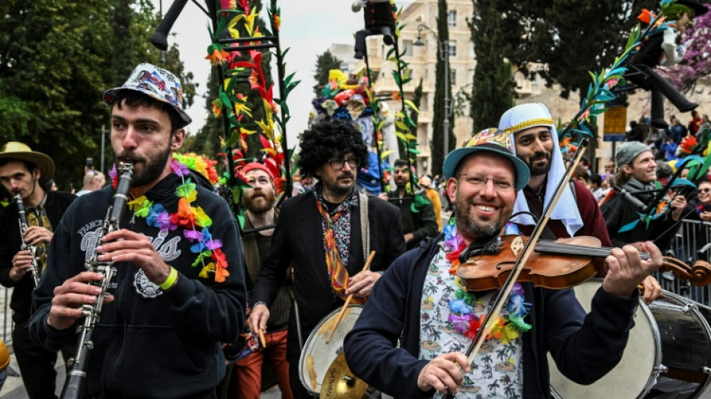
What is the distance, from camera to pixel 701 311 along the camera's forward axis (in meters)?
6.78

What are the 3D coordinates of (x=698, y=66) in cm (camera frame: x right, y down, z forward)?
(828, -320, 1648)

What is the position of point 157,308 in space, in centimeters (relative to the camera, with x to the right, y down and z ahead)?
(-75, 41, 258)

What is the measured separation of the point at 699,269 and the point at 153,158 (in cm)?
219

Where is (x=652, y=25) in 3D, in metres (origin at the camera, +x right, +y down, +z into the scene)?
(2.09, -1.22, 4.82)

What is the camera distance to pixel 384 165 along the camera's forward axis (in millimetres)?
7762

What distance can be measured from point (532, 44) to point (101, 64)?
18524 millimetres

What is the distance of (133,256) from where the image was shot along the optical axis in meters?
2.26

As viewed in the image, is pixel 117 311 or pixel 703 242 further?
pixel 703 242

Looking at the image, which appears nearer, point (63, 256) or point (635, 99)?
point (63, 256)

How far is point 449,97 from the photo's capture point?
1548 inches

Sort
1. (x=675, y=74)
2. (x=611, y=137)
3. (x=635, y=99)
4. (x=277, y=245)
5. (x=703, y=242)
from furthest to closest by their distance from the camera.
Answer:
(x=635, y=99) → (x=675, y=74) → (x=611, y=137) → (x=703, y=242) → (x=277, y=245)

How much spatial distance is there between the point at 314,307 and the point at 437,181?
29.6m

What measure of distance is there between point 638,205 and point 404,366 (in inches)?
161

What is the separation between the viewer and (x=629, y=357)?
3.48 m

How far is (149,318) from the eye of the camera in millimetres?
2564

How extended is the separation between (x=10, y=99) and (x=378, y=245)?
21.9 meters

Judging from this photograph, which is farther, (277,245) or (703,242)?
(703,242)

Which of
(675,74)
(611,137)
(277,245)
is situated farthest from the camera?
(675,74)

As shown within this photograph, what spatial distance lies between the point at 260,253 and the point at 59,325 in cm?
275

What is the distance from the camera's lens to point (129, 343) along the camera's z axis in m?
2.54

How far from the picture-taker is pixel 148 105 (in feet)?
8.69

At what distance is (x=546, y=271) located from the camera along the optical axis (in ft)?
7.73
